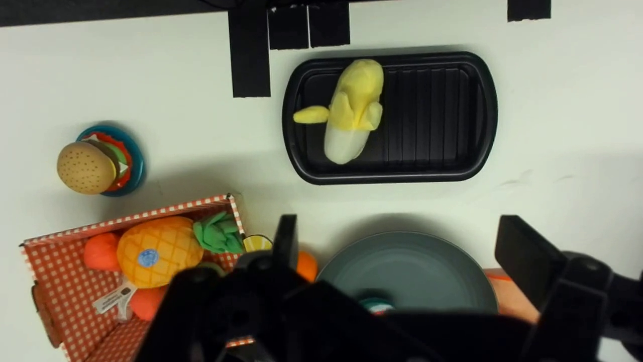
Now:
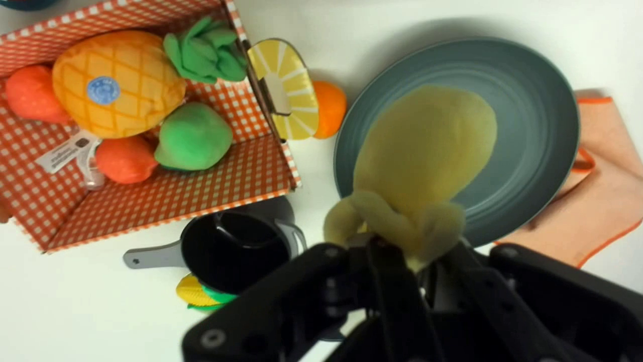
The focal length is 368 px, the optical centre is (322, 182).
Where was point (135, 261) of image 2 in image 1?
out of view
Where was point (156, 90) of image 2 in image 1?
[183, 256]
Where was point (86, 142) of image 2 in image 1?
[128, 290]
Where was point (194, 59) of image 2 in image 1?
[211, 238]
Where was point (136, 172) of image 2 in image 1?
[156, 311]
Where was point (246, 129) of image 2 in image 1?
hidden
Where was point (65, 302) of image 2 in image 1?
out of view
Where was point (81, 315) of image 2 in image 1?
out of view
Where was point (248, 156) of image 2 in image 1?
hidden
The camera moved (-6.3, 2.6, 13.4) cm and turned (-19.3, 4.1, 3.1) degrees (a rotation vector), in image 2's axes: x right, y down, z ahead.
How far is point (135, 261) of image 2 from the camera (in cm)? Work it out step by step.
Match in image 1: out of view, so can't triangulate
Estimated depth ≈ 41.6 cm
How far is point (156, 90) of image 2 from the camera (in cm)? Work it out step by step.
Match in image 1: (183, 256)
Lens distortion: small
Without the rotation = (183, 256) rotated by (19.3, -4.1, -3.1) degrees = (155, 139)
Parallax in y = 139 − 90 = 49 px
Pixels from centre = 139 − 182 = -43 px
Depth = (focal length × move down − pixels from centre × move ahead) ÷ parallax = (368 × 2.6 − (-43) × 13.4) ÷ 49 = (956.8 − (-576.2)) ÷ 49 = 1533 ÷ 49 = 31.3 cm
